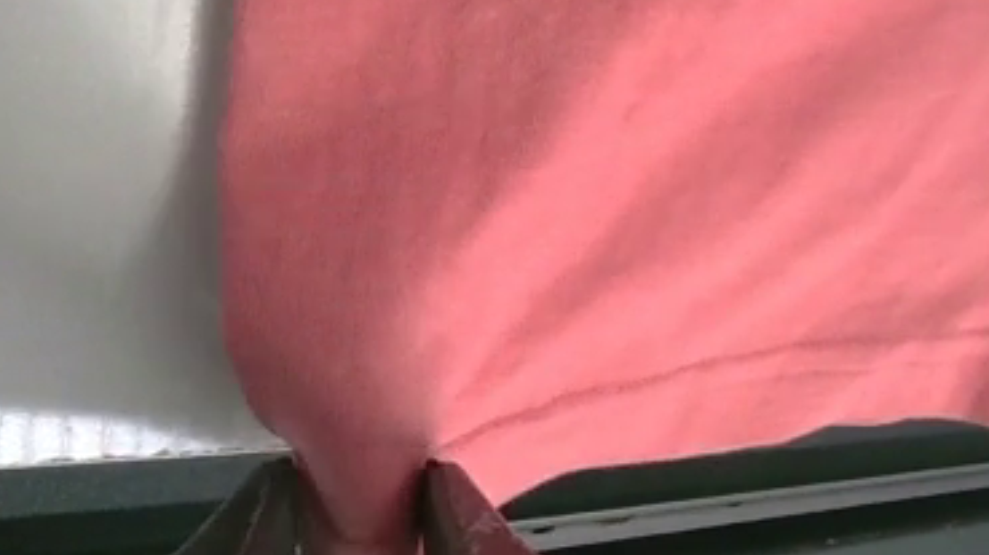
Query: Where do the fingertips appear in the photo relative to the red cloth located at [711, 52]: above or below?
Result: The fingertips appear below the red cloth located at [711, 52] in the photo.
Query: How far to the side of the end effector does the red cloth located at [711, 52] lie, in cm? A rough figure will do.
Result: Around 5 centimetres to the right.
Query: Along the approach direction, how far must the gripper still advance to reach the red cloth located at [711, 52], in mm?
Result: The red cloth located at [711, 52]: 45 millimetres.
